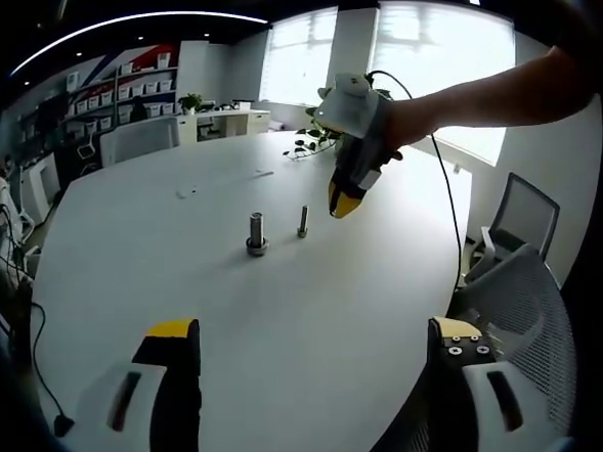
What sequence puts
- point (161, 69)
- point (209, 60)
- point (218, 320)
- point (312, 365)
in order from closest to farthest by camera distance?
point (312, 365), point (218, 320), point (161, 69), point (209, 60)

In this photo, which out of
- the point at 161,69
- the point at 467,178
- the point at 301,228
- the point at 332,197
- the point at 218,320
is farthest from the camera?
the point at 161,69

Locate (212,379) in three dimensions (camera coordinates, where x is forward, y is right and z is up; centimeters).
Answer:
(17.0, -9.4, -16.0)

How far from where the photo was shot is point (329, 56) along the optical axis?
2.517 metres

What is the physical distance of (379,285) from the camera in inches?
12.44

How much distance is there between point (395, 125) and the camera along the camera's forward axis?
23.4 centimetres

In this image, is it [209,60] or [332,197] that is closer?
[332,197]

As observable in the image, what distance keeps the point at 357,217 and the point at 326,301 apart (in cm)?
25.9

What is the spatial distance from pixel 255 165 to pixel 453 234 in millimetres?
662

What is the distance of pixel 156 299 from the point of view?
23.8 centimetres

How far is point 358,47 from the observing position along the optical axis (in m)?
2.071

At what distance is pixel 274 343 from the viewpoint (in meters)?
0.222

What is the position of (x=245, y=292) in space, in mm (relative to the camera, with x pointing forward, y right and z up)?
(278, -77, -91)

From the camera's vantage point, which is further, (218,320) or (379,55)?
(379,55)

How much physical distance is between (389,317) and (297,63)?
3.957 m

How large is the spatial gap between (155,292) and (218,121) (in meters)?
3.434

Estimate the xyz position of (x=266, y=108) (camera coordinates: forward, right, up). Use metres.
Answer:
(3.748, -0.690, 2.279)

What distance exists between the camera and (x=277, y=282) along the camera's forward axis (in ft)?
0.989

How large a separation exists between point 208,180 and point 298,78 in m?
3.430

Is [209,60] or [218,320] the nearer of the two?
[218,320]

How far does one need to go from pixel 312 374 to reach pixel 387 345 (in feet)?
0.339

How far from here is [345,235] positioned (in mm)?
421

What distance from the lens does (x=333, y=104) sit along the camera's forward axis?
0.221m
